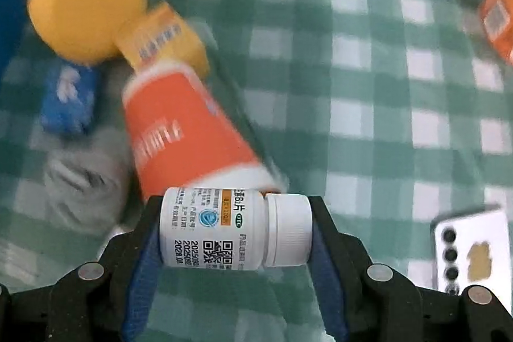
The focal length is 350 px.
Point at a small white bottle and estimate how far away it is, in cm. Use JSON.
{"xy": [209, 228], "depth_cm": 10.5}
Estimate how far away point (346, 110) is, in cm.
29.7
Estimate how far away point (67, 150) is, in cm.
30.5
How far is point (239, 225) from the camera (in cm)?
10.6
